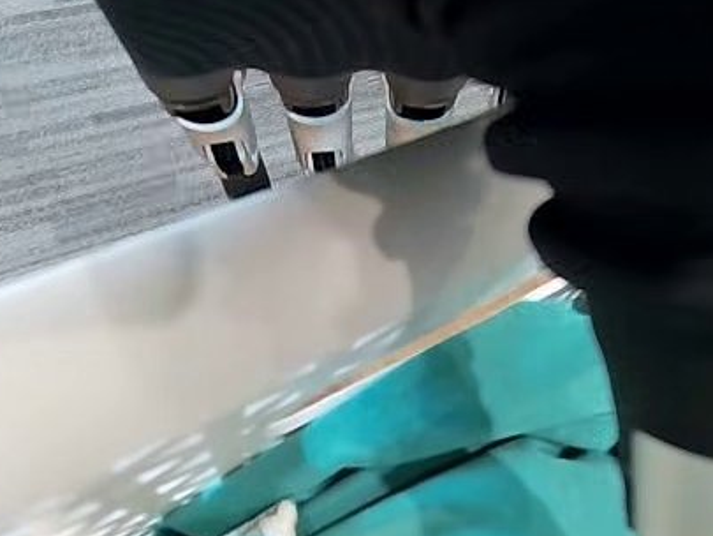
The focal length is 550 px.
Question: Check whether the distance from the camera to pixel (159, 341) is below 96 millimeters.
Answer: Yes.

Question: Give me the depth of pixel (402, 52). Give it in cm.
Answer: The distance from the camera to pixel (402, 52) is 7.8 centimeters.

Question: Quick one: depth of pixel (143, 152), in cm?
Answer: Pixel (143, 152) appears at a camera distance of 61.1 centimeters.

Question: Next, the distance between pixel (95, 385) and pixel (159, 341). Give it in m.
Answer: The distance separating pixel (95, 385) and pixel (159, 341) is roughly 0.009 meters.

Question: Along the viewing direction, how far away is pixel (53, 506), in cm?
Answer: From the lens, pixel (53, 506) is about 7.8 centimeters away.

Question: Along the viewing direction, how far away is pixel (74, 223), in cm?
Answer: The camera is separated from pixel (74, 223) by 56.8 centimeters.

